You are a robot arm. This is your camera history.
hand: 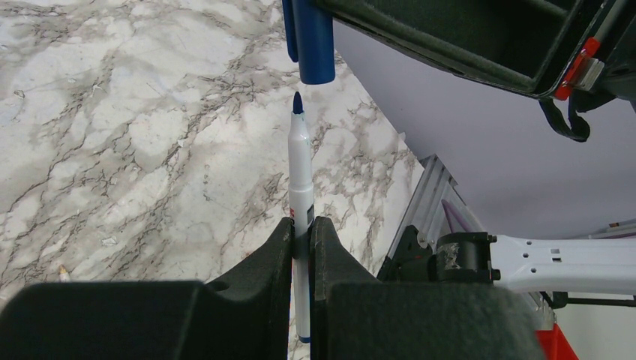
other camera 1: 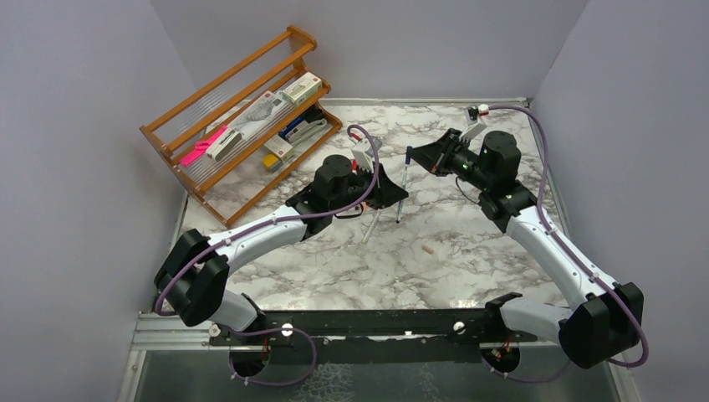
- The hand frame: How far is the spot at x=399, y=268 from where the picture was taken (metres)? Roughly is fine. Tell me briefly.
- 0.49 metres or so.
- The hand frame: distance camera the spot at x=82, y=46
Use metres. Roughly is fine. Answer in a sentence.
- Its depth is about 0.32 metres.
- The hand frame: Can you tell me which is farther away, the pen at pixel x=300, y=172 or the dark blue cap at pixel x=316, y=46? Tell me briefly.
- The pen, by depth.
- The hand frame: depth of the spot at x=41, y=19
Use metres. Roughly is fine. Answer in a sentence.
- Its depth is about 0.30 metres.
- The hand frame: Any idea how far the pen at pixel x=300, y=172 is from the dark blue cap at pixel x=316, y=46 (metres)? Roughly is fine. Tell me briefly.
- About 0.04 metres.
